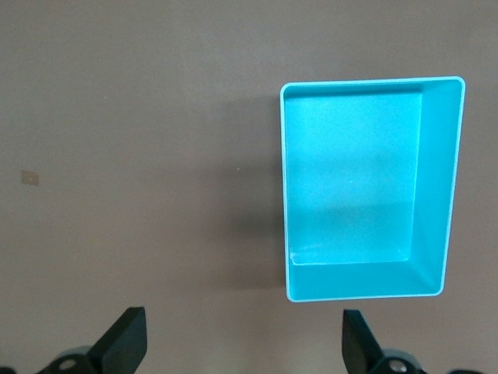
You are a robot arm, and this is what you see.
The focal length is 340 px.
The teal bin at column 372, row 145, left or right of the fingertips, and how much (centimetres)?
Answer:
18.3cm right
Per the end effector's camera, does it need to go up or down to point at the teal bin?
Answer:
Up
Would the gripper still be short of the teal bin after advancing 60cm in the direction it points? Return a boolean.
Answer:
False
